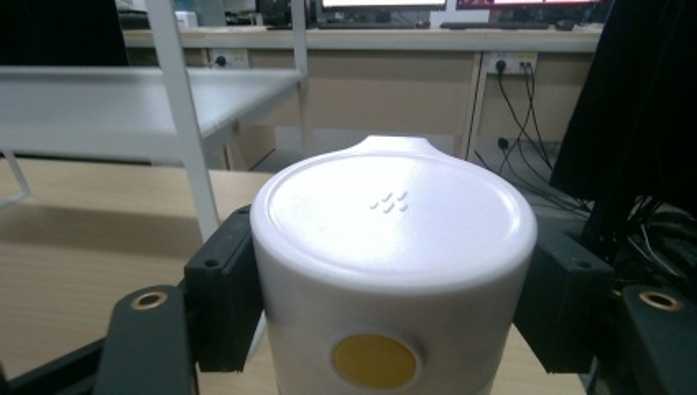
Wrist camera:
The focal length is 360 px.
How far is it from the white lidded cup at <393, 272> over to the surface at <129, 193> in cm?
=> 56
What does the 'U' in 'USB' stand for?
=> Universal
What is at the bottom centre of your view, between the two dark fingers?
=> It's a smooth white lidded container, a bit like a cup, with a yellow circle on its front.
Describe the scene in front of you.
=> A white rounded container with a yellow spot sits between my dark gripper fingers, above a light wood-coloured surface. A white-framed rack stands to the left, and a dark panel is on the right. Behind them is a long desk with screens on it, with power sockets and dangling black cables below.
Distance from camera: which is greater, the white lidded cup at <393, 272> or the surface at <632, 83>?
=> surface at <632, 83>
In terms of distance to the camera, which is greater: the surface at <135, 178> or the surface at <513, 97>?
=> surface at <513, 97>
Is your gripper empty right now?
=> No, my gripper's fingers are around an object.
